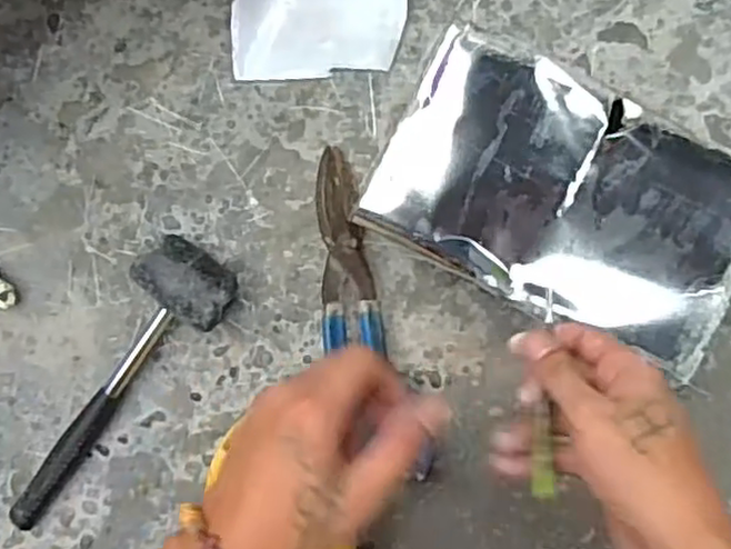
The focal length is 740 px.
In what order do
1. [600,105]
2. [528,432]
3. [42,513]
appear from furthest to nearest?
[42,513] → [600,105] → [528,432]

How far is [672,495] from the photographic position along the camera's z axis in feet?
1.151

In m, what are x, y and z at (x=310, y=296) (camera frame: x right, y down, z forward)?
(-0.044, 0.015, 0.594)

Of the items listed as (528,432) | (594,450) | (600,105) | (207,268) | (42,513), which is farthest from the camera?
(42,513)

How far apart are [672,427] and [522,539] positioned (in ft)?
0.885

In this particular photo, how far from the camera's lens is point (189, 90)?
580mm

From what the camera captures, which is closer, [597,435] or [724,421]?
[597,435]

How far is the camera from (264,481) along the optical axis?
0.382 meters

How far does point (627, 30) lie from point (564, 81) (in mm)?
145

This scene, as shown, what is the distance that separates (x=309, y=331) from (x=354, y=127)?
0.167 m

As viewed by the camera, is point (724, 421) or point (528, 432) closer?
point (528, 432)

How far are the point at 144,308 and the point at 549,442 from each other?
0.331 meters

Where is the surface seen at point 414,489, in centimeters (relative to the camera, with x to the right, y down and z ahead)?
(3.7, 16.3, 60.1)

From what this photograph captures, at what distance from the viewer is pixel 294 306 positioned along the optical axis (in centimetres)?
59.2

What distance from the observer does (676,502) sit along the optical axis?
1.146 feet

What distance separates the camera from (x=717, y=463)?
0.590 meters

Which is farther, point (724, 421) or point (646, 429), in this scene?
point (724, 421)

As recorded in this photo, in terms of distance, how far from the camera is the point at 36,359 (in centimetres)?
59.5

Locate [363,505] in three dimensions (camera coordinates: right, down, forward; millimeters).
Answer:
(-1, 110, 380)

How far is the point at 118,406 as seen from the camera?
596 mm

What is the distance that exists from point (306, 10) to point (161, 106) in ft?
0.460

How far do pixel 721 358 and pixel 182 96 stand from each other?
469 millimetres

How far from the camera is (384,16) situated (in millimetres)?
562
